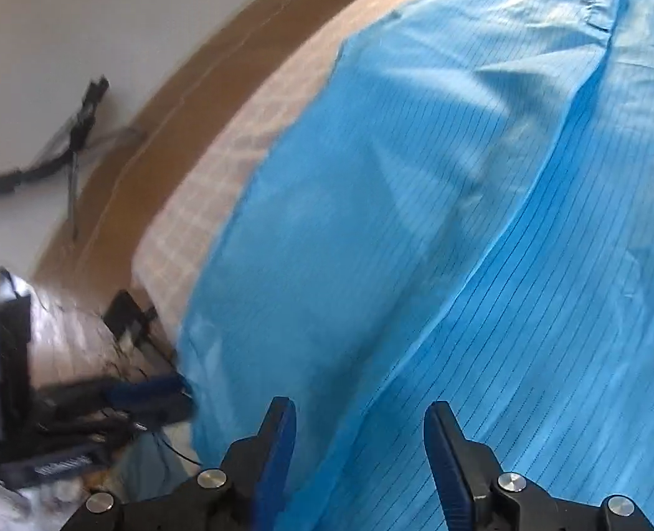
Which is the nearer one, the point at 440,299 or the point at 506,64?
the point at 440,299

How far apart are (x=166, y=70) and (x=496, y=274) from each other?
2466mm

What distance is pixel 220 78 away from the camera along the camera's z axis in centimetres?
154.2

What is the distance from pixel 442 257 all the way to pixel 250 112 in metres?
0.332

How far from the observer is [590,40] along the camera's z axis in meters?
0.187

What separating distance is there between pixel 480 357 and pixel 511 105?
15.0 cm

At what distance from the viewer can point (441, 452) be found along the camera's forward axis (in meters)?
0.088

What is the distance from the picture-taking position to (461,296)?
0.155 m

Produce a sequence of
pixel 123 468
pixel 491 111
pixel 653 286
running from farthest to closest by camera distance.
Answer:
pixel 123 468 → pixel 491 111 → pixel 653 286

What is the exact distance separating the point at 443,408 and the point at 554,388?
2.04 inches

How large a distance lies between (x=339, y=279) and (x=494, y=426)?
10.7 cm

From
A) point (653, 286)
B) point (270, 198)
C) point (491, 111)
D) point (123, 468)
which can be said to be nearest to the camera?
point (653, 286)

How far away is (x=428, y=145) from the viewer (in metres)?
0.212

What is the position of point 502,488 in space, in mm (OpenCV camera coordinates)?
(38, 48, 67)

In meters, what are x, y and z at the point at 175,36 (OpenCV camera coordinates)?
(-0.936, -1.418, 1.927)

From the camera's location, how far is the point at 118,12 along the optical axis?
161.1 centimetres

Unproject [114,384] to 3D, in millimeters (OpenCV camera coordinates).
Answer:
(-131, 69, 203)

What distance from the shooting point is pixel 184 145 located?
1.329 meters

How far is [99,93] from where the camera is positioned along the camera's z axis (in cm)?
161.1

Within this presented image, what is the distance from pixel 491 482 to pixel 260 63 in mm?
1593

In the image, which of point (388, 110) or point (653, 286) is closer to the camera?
point (653, 286)

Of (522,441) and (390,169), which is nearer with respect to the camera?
(522,441)

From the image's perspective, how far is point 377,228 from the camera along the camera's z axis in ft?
0.657
